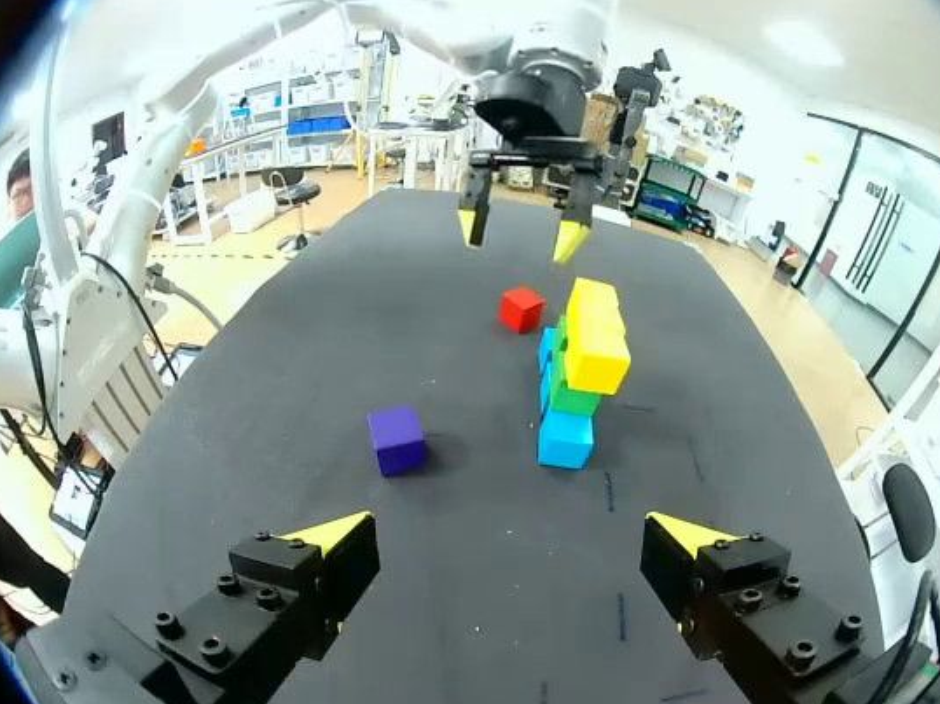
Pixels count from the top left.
Operator: Does the red cube at (521, 306) fit in 1.1in of space side to side?
Robot: Nope.
Operator: So how far is the red cube at (521, 306) from the purple cube at (397, 432)?
Robot: ~7.1in
Operator: Checking: how far is the purple cube at (397, 432) from my camera right now?
Robot: Maybe 8.3in.
Operator: please estimate depth for the red cube at (521, 306)
Robot: I'd say 13.4in.
